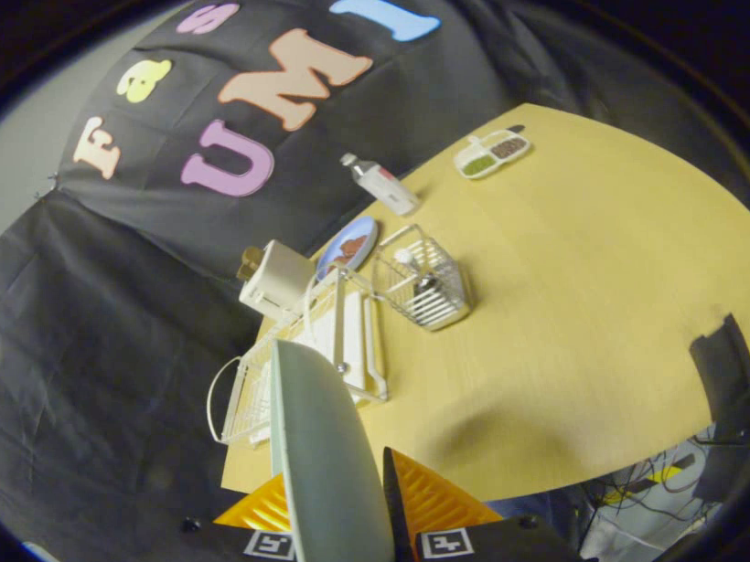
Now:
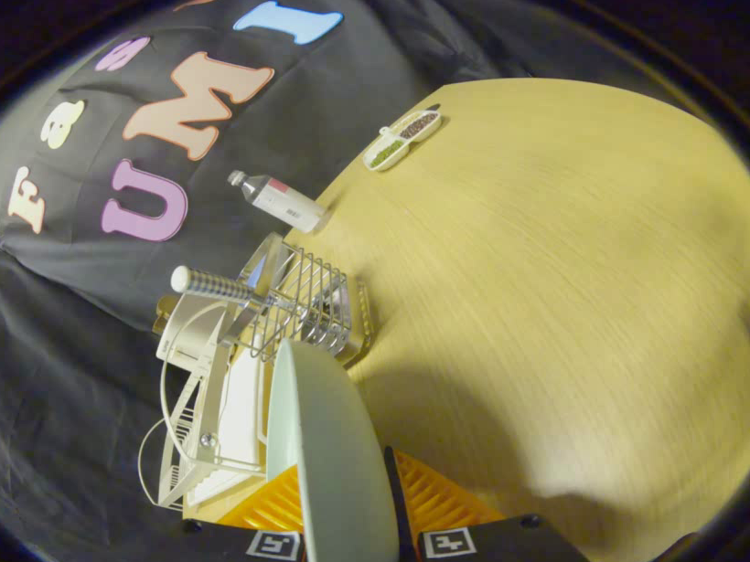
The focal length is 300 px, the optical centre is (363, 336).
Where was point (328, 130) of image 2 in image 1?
[418, 123]
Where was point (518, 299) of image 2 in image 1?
[566, 300]
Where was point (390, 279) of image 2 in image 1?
[483, 272]
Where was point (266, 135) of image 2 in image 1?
[357, 119]
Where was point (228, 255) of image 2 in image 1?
[305, 218]
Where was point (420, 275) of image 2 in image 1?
[508, 273]
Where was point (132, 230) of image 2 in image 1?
[212, 184]
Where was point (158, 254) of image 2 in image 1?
[235, 208]
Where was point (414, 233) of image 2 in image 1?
[505, 242]
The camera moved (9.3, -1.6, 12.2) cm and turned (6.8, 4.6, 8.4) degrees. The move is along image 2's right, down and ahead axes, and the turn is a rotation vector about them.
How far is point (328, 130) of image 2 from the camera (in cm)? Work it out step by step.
Match in image 1: (418, 123)
Lens distortion: too large to triangulate
Estimated depth: about 59.1 cm
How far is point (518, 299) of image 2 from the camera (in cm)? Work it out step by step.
Match in image 1: (566, 300)
Lens distortion: too large to triangulate
Estimated depth: about 15.8 cm
